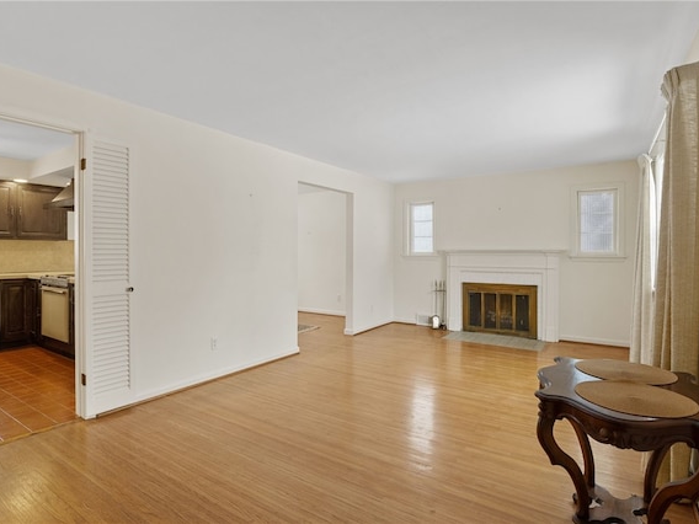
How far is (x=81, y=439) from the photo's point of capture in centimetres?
268

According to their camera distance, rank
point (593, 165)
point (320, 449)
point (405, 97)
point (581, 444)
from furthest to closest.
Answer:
1. point (593, 165)
2. point (405, 97)
3. point (320, 449)
4. point (581, 444)

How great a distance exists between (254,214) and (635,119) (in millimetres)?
3895

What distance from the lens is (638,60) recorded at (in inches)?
106

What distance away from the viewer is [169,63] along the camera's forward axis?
2622 millimetres

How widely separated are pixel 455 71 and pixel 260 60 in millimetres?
1329

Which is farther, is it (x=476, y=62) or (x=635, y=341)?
(x=635, y=341)

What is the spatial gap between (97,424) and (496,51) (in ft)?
12.3

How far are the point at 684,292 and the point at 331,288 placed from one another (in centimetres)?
672

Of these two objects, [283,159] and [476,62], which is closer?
[476,62]

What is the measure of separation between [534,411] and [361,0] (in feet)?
10.4

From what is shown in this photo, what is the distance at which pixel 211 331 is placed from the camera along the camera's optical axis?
13.1 feet

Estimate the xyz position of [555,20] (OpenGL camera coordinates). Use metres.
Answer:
(1.11, 1.30, -2.20)

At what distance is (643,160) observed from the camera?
4.27 m

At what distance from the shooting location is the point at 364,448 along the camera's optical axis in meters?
2.65

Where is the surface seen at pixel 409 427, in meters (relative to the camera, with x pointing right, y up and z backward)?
(0.44, -1.22, -2.97)

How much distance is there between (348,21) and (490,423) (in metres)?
2.88

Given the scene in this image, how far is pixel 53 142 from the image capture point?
14.6 ft

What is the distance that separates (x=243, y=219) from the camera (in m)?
4.33

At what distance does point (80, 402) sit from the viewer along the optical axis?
10.00ft

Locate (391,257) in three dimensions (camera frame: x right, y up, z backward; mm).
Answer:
(773, 79, -7399)

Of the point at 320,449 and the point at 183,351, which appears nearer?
the point at 320,449

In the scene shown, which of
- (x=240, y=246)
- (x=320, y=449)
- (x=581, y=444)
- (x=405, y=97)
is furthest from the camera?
(x=240, y=246)
